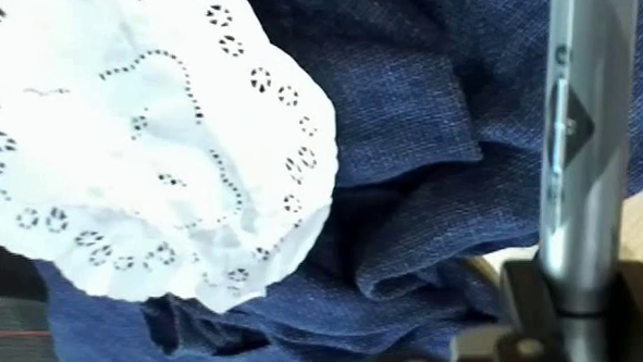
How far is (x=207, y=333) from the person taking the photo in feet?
1.846

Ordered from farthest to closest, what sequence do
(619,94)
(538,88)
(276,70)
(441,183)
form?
(441,183) > (538,88) > (276,70) > (619,94)

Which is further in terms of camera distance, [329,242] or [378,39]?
[329,242]

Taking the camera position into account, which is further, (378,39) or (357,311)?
(357,311)

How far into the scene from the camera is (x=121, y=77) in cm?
42.3

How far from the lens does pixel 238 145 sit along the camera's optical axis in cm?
42.5

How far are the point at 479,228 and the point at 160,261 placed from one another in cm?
19.3

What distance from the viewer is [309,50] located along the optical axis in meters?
0.416

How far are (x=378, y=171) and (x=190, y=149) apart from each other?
0.103 meters

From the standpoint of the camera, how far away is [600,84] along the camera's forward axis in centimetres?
14.2

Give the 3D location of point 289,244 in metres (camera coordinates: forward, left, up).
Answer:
(0.447, 0.017, -0.035)

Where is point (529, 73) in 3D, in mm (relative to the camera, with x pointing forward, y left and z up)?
(429, -114, 59)

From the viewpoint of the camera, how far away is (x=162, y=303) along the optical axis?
0.580 m

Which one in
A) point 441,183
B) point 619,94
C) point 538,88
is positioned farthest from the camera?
point 441,183

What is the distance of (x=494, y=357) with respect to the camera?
123 mm

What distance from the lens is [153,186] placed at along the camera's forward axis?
0.451 meters

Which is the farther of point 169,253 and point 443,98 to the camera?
point 169,253

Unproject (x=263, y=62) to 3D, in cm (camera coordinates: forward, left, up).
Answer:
(39.1, 2.6, 5.6)

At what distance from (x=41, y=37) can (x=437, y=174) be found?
221mm

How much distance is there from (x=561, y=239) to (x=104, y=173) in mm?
354

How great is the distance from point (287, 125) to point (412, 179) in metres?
0.109

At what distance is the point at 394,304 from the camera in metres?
0.503

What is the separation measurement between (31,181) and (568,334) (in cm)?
40.2
